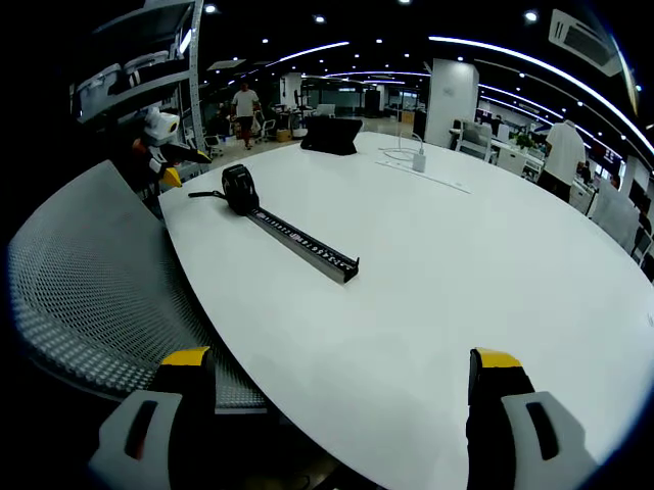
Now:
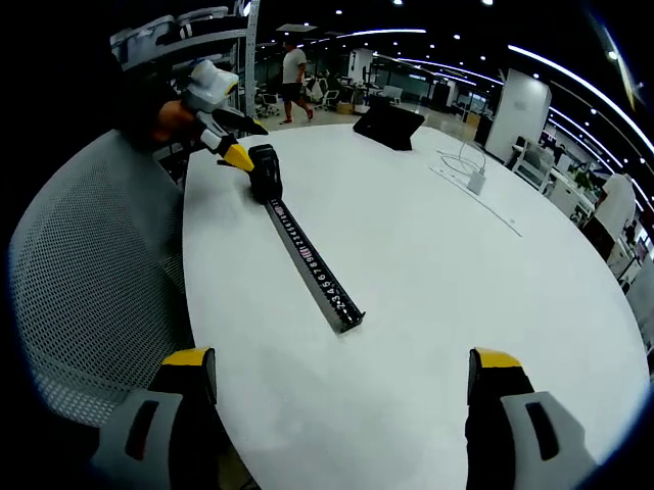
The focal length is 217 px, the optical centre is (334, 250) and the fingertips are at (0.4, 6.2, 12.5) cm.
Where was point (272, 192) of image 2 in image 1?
[250, 204]
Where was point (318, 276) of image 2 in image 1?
[311, 248]
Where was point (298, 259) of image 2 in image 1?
[291, 243]
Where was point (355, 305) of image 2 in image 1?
[348, 258]
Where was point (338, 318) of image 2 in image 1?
[338, 271]
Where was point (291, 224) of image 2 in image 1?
[275, 221]
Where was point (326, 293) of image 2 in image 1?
[323, 257]
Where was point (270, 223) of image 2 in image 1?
[255, 226]
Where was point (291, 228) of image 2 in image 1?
[276, 223]
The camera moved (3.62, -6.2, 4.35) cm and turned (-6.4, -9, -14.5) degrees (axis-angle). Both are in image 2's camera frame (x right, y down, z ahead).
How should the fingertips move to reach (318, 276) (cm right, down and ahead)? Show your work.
Match in image 1: (311, 248)
Lens distortion: small
Corrected for the turn = (311, 248) rotated by (6.4, 9, 14.5) degrees = (349, 222)
Disparity in y = 222 - 276 = -54 px
Pixels from centre = 222 - 250 = -28 px
Depth = (focal length × move down - pixels from centre × move ahead) / disparity = (217 × (-6.2) - (-28) × 4.35) / (-54) = (-1345.4 - (-121.8)) / (-54) = -1223.6 / (-54) = 22.7 cm
Right of the camera = (x - centre x) × depth / focal length = (318 - 334) × 22.7 / 217 = -1.7 cm
Down from the camera = (y - centre y) × depth / focal length = (276 - 250) × 22.7 / 217 = 2.7 cm
From the fingertips = (right, down, depth) - fingertips = (-1.7, 2.7, 22.7) - (0.4, 6.2, 12.5) = (-2.1, -3.5, 10.2) cm
Would closing now pinch that exact spot? no
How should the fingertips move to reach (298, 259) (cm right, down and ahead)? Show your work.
Match in image 1: (291, 243)
Lens distortion: small
Corrected for the turn = (291, 243) rotated by (6.4, 9, 14.5) degrees = (331, 213)
Disparity in y = 213 - 259 = -46 px
Pixels from centre = 213 - 250 = -37 px
Depth = (focal length × move down - pixels from centre × move ahead) / disparity = (217 × (-6.2) - (-37) × 4.35) / (-46) = (-1345.4 - (-160.95)) / (-46) = -1184.45 / (-46) = 25.7 cm
Right of the camera = (x - centre x) × depth / focal length = (298 - 334) × 25.7 / 217 = -4.3 cm
Down from the camera = (y - centre y) × depth / focal length = (259 - 250) × 25.7 / 217 = 1.1 cm
From the fingertips = (right, down, depth) - fingertips = (-4.3, 1.1, 25.7) - (0.4, 6.2, 12.5) = (-4.7, -5.1, 13.2) cm
Would closing now pinch that exact spot? no
